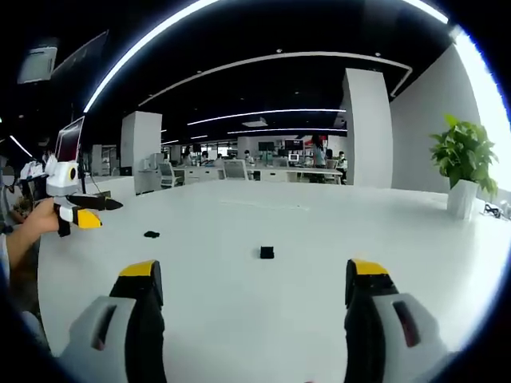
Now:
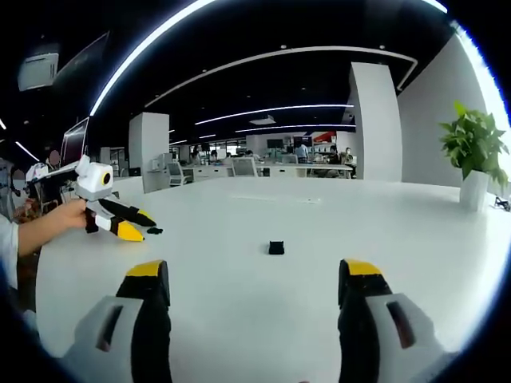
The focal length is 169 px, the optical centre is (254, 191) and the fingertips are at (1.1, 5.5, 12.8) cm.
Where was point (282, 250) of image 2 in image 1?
[272, 254]
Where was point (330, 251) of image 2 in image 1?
[321, 257]
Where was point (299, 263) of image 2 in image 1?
[290, 268]
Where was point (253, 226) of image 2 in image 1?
[245, 231]
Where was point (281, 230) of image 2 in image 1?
[272, 235]
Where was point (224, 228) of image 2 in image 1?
[217, 233]
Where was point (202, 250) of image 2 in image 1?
[197, 254]
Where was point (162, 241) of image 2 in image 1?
[159, 245]
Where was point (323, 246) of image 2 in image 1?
[312, 251]
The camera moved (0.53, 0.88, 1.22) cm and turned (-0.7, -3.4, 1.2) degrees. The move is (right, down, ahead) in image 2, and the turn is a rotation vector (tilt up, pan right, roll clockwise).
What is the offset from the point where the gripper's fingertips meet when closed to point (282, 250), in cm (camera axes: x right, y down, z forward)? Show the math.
In image 1: (272, 254)
Lens distortion: small
Without the rotation = (272, 254) rotated by (0.7, 3.4, -1.2) degrees = (283, 252)
Shift in y = 252 − 250 = 2 px, too small to triangulate
Estimated depth ≈ 22.9 cm
Right of the camera ≈ 3.9 cm
Down from the camera ≈ 8.4 cm
Offset = (right, down, depth) − fingertips = (3.9, 8.4, 22.9) − (1.1, 5.5, 12.8) = (2.8, 2.9, 10.1) cm
Between the fingers? no
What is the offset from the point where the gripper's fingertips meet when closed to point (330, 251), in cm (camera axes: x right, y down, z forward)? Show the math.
In image 1: (321, 257)
Lens distortion: too large to triangulate
Estimated depth ≈ 22.0 cm
Right of the camera ≈ 11.2 cm
Down from the camera ≈ 9.0 cm
Offset = (right, down, depth) − fingertips = (11.2, 9.0, 22.0) − (1.1, 5.5, 12.8) = (10.1, 3.5, 9.2) cm
Between the fingers? no
